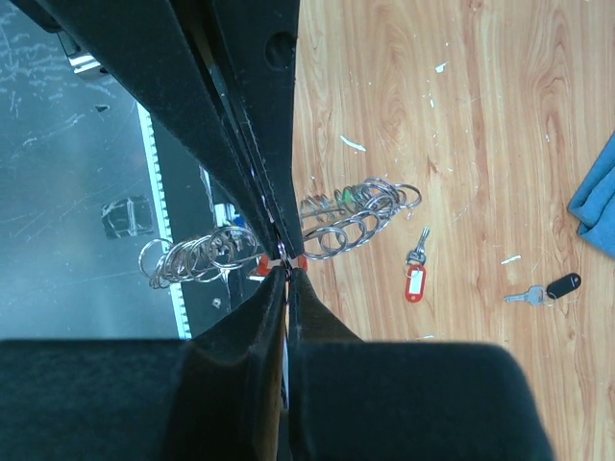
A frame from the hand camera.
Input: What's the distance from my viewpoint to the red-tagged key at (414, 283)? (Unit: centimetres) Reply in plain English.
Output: Its depth is about 46.7 cm.
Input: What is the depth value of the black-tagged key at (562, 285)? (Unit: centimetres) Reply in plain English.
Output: Maybe 47.5 cm.
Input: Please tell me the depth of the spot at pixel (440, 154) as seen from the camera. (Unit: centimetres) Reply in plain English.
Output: Looks like 45.2 cm.
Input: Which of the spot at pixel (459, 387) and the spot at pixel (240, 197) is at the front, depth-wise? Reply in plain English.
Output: The closer one is the spot at pixel (459, 387).
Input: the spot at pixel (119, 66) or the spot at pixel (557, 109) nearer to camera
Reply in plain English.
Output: It's the spot at pixel (119, 66).
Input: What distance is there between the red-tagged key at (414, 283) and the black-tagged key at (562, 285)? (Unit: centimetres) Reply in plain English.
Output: approx 19.4 cm
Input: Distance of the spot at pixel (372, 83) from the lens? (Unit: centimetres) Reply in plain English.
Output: It's 43.9 cm away.
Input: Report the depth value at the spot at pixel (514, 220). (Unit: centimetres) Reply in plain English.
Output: Roughly 46.6 cm from the viewpoint.
